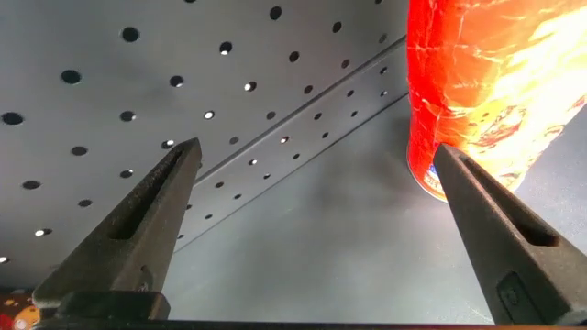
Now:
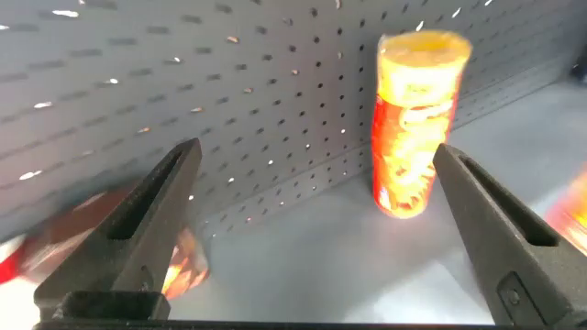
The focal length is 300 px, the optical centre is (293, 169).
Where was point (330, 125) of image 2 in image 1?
[305, 4]
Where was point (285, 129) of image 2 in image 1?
[166, 44]
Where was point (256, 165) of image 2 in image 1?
[135, 150]
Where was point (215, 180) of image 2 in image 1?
[41, 206]
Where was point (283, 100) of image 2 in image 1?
out of view
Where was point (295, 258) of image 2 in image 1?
[278, 308]
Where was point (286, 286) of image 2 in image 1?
out of view
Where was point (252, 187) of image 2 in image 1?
hidden
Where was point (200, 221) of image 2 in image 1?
hidden
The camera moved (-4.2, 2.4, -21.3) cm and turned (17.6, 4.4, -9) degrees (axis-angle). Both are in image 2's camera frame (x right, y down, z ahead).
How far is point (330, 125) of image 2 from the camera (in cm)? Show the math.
Same point in image 1: (305, 4)
Lens distortion: small
With the camera's turn undone = (305, 4) rotated by (-17.6, -4.4, 9) degrees = (298, 111)
Parallax in x = 298 - 330 = -32 px
Pixels from centre = 298 - 293 = 5 px
Depth = (focal length * move right - pixels from centre * move ahead) / parallax = (300 * (-4.2) - 5 * (-21.3)) / (-32) = (-1260 - (-106.5)) / (-32) = -1153.5 / (-32) = 36.0 cm
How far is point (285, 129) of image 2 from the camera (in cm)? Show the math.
Same point in image 1: (166, 44)
Lens distortion: small
With the camera's turn undone = (166, 44) rotated by (-17.6, -4.4, 9) degrees = (163, 121)
Parallax in x = 163 - 285 = -122 px
Pixels from centre = 163 - 293 = -130 px
Depth = (focal length * move right - pixels from centre * move ahead) / parallax = (300 * (-4.2) - (-130) * (-21.3)) / (-122) = (-1260 - 2769) / (-122) = -4029 / (-122) = 33.0 cm
